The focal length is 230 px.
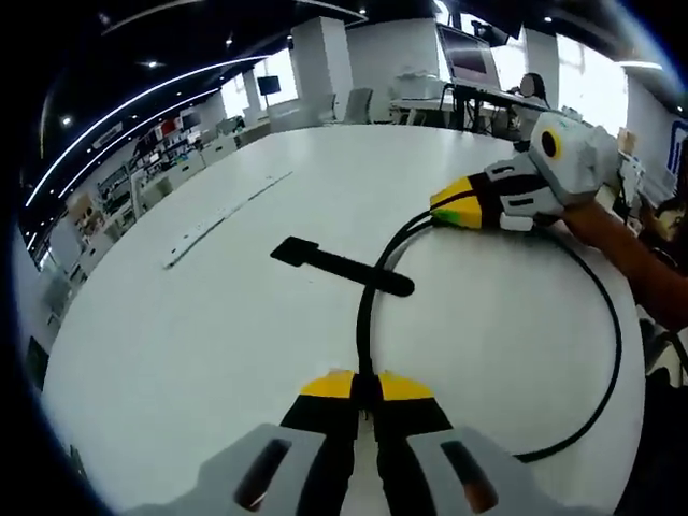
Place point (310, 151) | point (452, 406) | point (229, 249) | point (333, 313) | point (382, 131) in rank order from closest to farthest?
point (452, 406) → point (333, 313) → point (229, 249) → point (310, 151) → point (382, 131)

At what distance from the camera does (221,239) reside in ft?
0.870

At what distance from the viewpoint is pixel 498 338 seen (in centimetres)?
13.1

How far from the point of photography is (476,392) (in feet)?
0.356

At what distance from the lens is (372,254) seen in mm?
206

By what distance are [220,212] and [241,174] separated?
20.2 centimetres

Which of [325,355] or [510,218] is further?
[510,218]

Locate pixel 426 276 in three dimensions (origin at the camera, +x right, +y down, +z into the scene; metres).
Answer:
(0.052, 0.009, 0.179)

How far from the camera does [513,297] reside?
151 millimetres

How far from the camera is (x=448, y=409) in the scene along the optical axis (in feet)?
0.346

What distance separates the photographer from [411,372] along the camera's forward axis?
12.6 cm

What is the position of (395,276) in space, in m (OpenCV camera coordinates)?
(0.026, 0.009, 0.181)

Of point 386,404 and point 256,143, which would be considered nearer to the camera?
point 386,404

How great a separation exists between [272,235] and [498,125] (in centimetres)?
185.1

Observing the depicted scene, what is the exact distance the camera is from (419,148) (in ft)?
1.387

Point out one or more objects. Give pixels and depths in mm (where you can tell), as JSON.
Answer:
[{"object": "white table", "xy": [192, 334], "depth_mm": 160}, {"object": "black charging cable", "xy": [615, 323]}, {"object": "long thin white strip", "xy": [218, 217], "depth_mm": 310}, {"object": "black Velcro strap", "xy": [340, 267], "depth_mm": 199}]

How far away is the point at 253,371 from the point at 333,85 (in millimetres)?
4087

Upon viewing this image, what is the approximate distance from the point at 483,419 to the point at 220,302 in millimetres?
231
